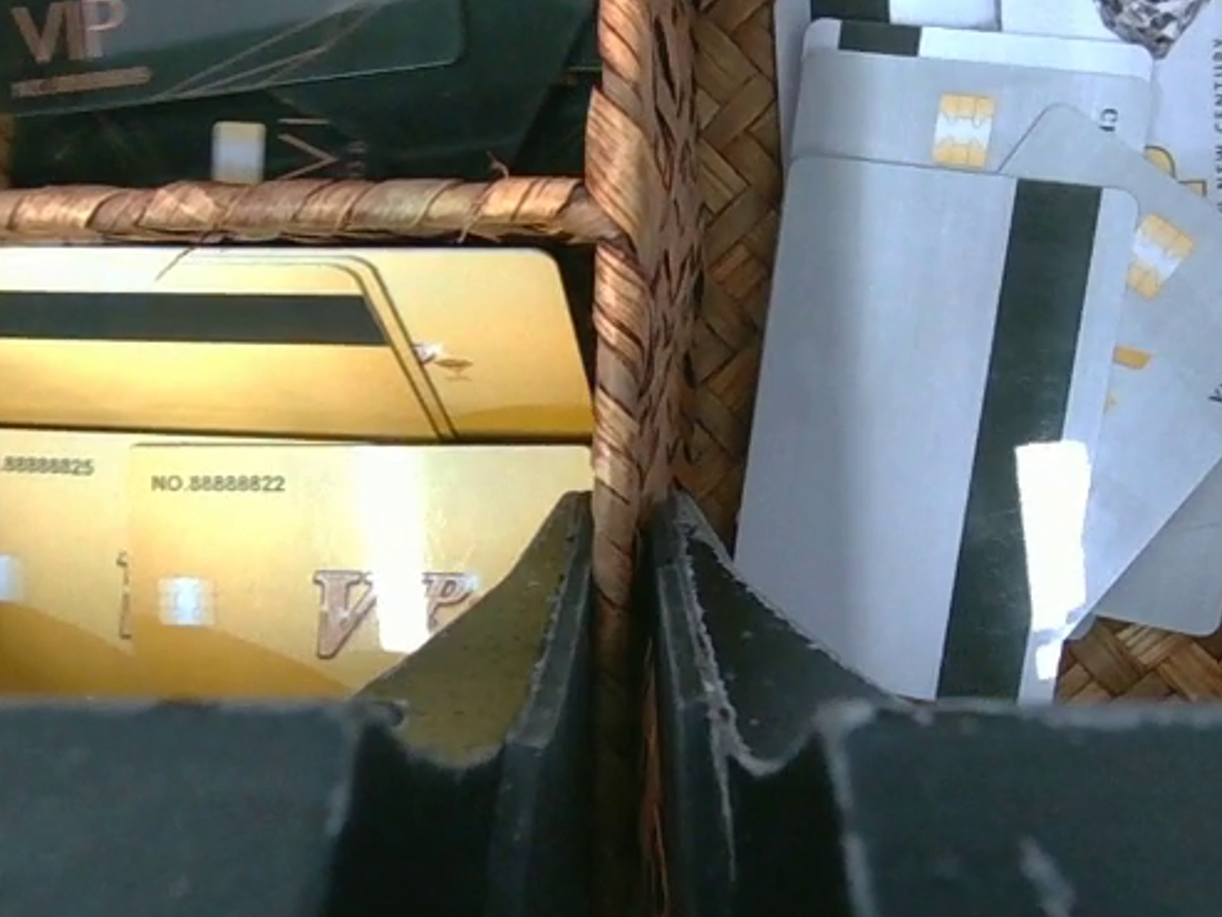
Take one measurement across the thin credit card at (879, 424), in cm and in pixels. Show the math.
Actual span ≈ 4.6 cm
Edge pixels: (757, 407), (1032, 446)
Apparent span = √((1032 − 757)² + (446 − 407)²) = 278 px
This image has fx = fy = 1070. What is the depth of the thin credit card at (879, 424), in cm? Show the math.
Depth = focal length × actual span / apparent span = 1070 × 4.6 / 278 = 17.7 cm
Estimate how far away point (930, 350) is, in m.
0.180
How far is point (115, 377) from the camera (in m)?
0.176
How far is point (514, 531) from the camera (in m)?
0.183
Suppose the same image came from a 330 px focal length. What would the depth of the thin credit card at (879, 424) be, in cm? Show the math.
Depth = focal length × actual span / apparent span = 330 × 4.6 / 278 = 5.5 cm
